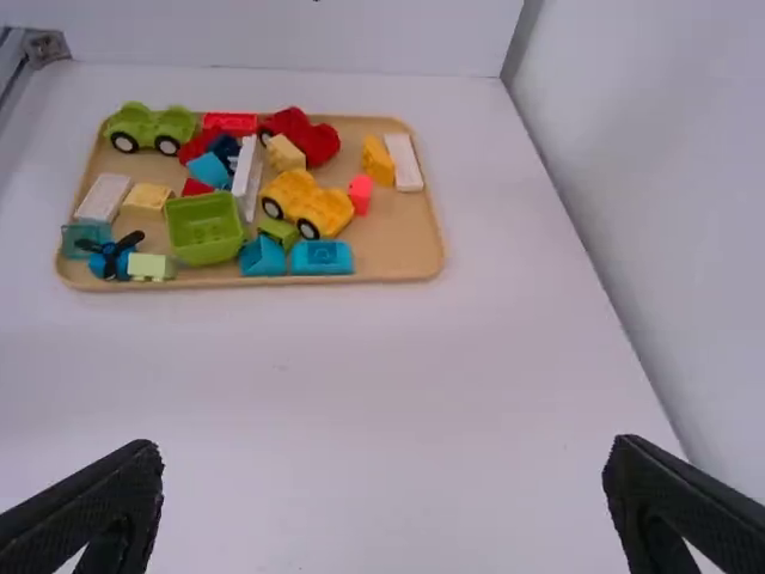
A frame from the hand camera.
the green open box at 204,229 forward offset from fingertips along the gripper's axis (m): 0.38
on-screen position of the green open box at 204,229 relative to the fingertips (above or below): above
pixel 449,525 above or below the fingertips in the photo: below
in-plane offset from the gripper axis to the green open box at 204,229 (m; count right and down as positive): [-0.18, 0.07]
